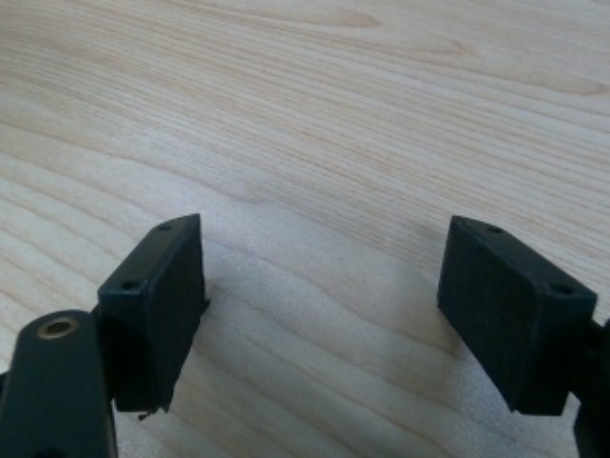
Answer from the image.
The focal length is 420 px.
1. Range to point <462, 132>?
Point <462, 132> sits about 14.0cm away.
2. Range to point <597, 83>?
Point <597, 83> sits about 15.4cm away.
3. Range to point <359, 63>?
Point <359, 63> sits about 15.4cm away.
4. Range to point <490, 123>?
Point <490, 123> sits about 14.3cm away.
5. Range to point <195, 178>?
Point <195, 178> sits about 12.7cm away.
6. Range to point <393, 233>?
Point <393, 233> sits about 12.1cm away.
